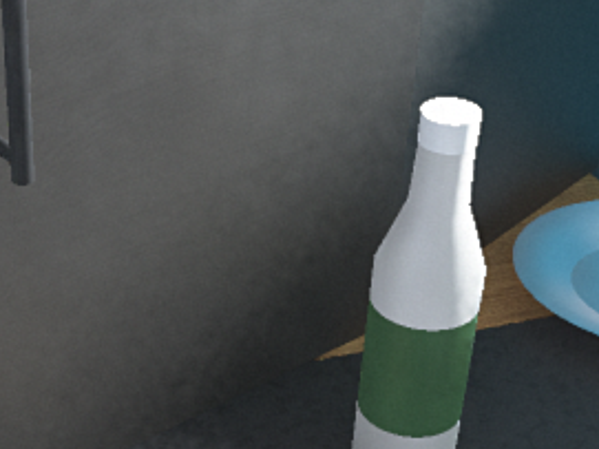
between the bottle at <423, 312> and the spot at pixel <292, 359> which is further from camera spot at pixel <292, 359>
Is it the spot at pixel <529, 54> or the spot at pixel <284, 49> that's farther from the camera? spot at pixel <529, 54>
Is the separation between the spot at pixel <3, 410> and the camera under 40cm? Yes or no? No.
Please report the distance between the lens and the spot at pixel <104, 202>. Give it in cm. 76.2
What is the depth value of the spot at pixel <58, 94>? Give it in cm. 70.9
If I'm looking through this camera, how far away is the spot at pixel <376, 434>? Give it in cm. 84.2
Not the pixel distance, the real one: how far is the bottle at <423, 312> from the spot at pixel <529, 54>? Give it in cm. 30.3
